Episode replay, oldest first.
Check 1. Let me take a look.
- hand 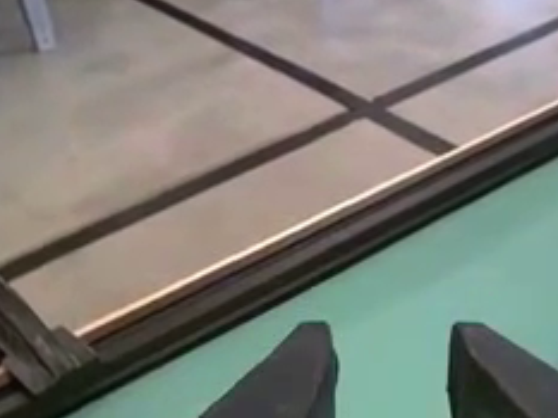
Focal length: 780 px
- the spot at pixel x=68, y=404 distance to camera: 28.7cm
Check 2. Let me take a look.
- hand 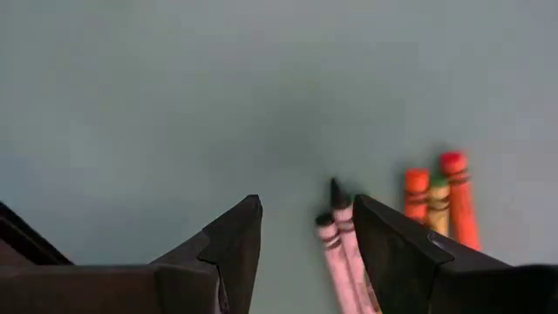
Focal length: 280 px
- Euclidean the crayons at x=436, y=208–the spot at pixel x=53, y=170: 17.1cm
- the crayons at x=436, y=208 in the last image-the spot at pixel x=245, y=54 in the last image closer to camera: The spot at pixel x=245, y=54 in the last image
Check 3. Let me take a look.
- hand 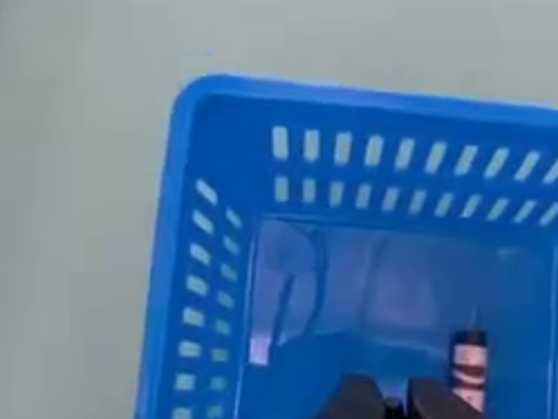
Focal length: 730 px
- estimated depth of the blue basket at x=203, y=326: 17.1cm
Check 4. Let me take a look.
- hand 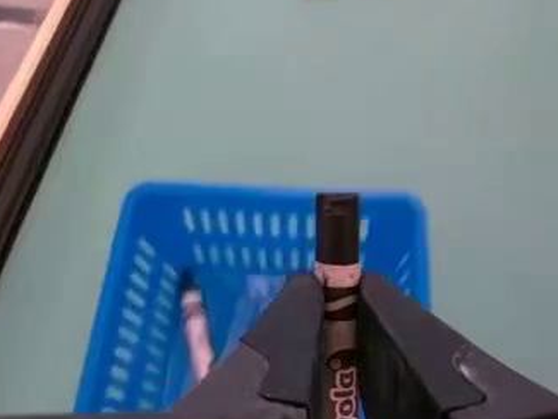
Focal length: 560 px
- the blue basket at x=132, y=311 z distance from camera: 21.4cm
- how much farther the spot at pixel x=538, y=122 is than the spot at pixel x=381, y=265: 6.1cm
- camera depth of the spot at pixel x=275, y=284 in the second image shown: 15.4cm
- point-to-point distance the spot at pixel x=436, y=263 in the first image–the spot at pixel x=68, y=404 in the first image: 16.6cm
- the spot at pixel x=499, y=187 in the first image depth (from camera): 38.8cm
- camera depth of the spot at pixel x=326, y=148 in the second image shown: 12.7cm
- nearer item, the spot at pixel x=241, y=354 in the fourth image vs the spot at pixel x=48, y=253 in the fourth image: The spot at pixel x=241, y=354 in the fourth image
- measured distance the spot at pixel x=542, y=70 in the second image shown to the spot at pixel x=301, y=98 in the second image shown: 10.8cm
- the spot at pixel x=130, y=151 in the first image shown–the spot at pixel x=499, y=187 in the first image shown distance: 177.1cm
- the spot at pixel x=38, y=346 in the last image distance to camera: 25.3cm
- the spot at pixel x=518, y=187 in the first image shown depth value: 38.8cm
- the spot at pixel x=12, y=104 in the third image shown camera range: 21.6cm
